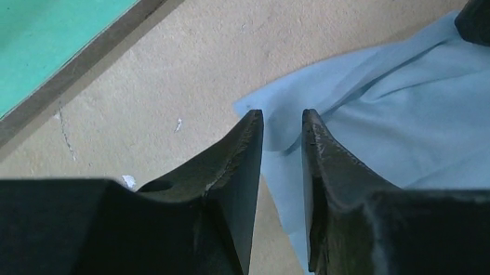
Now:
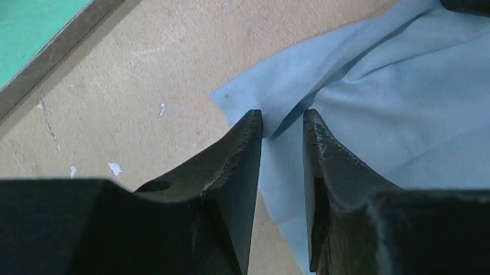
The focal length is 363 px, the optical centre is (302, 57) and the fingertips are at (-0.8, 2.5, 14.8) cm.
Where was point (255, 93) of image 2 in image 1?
[272, 110]
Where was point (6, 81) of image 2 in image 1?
[29, 92]
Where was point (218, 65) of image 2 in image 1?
[236, 84]
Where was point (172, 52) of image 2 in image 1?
[191, 69]
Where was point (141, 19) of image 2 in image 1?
[163, 36]
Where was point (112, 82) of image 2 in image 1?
[131, 96]
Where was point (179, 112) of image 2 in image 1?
[196, 128]
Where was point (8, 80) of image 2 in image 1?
[31, 91]
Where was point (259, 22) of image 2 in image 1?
[278, 44]
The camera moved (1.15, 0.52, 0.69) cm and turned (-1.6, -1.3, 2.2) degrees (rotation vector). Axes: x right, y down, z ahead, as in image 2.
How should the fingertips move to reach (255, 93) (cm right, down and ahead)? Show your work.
In image 1: (272, 110)
Lens distortion: small
With the camera's turn undone = (272, 110) rotated by (1.6, 1.3, -2.2) degrees = (282, 101)
Parallax in x = 282 - 255 = 27 px
Pixels from centre = 282 - 302 = -20 px
Depth = (focal length × move right - pixels from centre × move ahead) / parallax = (363 × 1.15 - (-20) × 0.69) / 27 = (417.45 - (-13.8)) / 27 = 431.25 / 27 = 16.0 cm
Right of the camera = (x - centre x) × depth / focal length = (255 - 302) × 16.0 / 363 = -2.1 cm
Down from the camera = (y - centre y) × depth / focal length = (93 - 57) × 16.0 / 363 = 1.6 cm
Offset = (right, down, depth) - fingertips = (-2.1, 1.6, 16.0) - (-0.8, 2.5, 14.8) = (-1.3, -0.9, 1.2) cm
Between the fingers? maybe
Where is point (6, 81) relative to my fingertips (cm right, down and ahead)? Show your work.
In image 1: (29, 92)
Lens distortion: small
With the camera's turn undone = (29, 92) rotated by (1.6, 1.3, -2.2) degrees = (44, 91)
Parallax in x = 44 - 6 = 38 px
Pixels from centre = 44 - 302 = -258 px
Depth = (focal length × move right - pixels from centre × move ahead) / parallax = (363 × 1.15 - (-258) × 0.69) / 38 = (417.45 - (-178.02)) / 38 = 595.47 / 38 = 15.7 cm
Right of the camera ≈ -13.0 cm
Down from the camera ≈ 1.1 cm
Offset = (right, down, depth) - fingertips = (-13.0, 1.1, 15.7) - (-0.8, 2.5, 14.8) = (-12.2, -1.4, 0.9) cm
Between the fingers? no
